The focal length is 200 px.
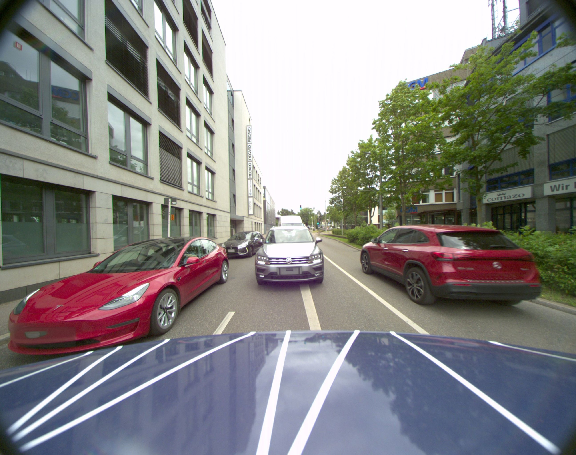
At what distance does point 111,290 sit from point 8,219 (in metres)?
4.12

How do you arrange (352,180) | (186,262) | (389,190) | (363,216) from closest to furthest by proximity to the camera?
(186,262) → (389,190) → (352,180) → (363,216)

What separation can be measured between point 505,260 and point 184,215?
12855 mm

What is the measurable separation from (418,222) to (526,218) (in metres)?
10.3

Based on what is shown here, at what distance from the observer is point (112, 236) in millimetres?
7292

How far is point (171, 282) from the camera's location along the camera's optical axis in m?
3.48

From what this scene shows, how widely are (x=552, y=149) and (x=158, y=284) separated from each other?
66.5ft

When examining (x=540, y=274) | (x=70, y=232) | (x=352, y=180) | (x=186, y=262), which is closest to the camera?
(x=540, y=274)

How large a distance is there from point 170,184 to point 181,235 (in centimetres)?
288

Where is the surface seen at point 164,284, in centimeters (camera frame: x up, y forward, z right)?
(-89, 329, -203)

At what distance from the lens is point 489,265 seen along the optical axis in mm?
2698

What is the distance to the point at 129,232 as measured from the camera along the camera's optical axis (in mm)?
8027

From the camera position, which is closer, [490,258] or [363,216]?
[490,258]

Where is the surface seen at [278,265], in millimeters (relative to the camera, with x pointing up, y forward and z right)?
(-849, 4833, -262)

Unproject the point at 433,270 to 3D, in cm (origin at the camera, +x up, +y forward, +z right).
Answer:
(-71, 349, 249)

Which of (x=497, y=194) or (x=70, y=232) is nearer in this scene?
(x=70, y=232)

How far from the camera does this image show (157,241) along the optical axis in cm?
938

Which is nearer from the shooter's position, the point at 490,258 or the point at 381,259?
the point at 490,258

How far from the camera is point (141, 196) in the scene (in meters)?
8.40

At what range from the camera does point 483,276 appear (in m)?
2.66

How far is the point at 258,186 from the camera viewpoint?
41104 millimetres

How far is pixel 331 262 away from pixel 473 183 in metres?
9.50

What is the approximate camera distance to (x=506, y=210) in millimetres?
19456
